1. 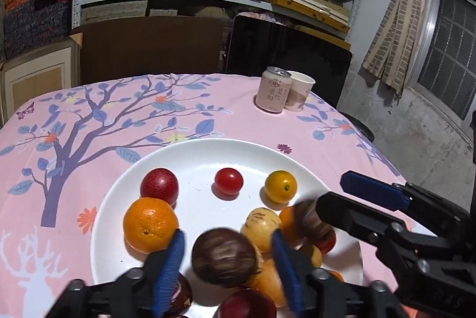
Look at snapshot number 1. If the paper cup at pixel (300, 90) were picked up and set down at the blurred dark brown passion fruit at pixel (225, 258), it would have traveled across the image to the left.
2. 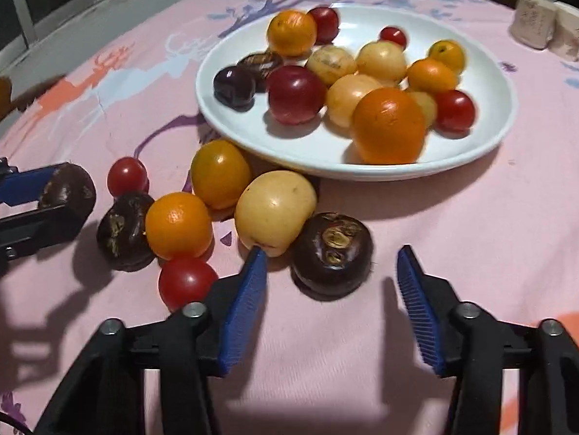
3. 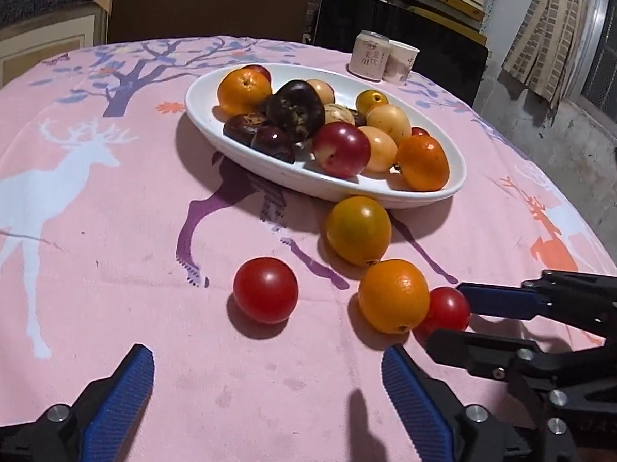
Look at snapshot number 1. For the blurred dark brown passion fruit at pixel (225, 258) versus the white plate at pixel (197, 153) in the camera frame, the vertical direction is down.
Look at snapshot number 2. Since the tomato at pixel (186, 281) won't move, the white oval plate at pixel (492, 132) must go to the left in the image to meet it.
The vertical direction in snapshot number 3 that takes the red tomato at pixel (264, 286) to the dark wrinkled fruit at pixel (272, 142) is up.
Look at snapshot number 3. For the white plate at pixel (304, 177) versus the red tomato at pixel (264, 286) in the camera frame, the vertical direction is up.
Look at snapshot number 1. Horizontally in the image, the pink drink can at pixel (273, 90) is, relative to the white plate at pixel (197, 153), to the right.
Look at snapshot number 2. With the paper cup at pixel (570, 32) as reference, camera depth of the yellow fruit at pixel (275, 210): closer.
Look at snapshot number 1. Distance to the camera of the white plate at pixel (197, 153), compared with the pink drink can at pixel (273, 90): closer.
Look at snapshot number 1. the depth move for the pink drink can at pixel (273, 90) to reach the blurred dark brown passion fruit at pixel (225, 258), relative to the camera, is closer
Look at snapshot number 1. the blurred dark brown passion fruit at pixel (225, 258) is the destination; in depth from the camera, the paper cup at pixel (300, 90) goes closer
